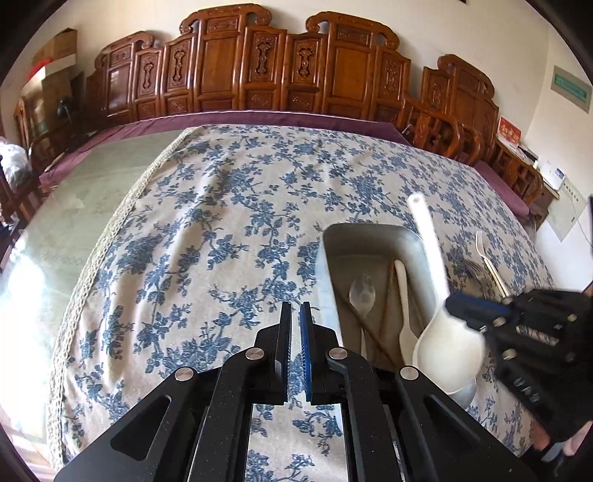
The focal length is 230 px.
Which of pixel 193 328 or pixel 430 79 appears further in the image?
pixel 430 79

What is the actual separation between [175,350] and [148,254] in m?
0.133

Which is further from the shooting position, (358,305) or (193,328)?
(358,305)

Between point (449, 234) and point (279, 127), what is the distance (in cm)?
48.7

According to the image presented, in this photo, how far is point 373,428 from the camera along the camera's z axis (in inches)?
1.76

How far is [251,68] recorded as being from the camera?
35.25 inches

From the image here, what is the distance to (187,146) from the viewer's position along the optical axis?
445 millimetres

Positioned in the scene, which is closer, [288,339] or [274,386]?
[274,386]

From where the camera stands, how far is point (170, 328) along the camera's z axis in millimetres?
196

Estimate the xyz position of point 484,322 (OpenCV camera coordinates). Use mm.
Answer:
(128, 48, 110)

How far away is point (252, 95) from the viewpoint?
0.990 m

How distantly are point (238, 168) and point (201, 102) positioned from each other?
3.245 feet

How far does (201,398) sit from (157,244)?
0.256m

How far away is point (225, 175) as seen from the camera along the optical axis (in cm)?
37.2

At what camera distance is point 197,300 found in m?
0.221

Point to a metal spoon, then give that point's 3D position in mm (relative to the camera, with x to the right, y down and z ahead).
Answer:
(362, 292), at (74, 45, 246)

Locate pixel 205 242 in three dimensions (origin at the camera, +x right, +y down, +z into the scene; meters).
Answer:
(-0.115, -0.013, 0.273)

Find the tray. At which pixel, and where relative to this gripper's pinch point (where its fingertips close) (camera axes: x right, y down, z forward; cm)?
(333, 252), offset (4.4, -3.4, 13.6)

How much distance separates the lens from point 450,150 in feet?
2.211

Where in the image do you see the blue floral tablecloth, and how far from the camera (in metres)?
(222,222), 0.299 metres

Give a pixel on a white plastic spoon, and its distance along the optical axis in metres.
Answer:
[403,296], 0.240 metres
